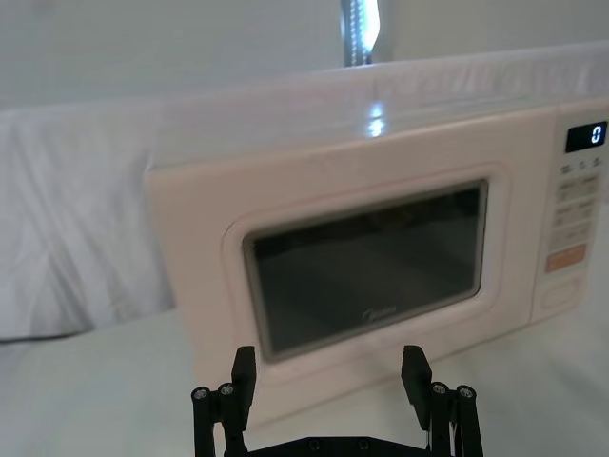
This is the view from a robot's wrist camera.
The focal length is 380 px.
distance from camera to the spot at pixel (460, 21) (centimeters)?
94.4 cm

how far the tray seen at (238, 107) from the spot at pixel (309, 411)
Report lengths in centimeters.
No tray in this image

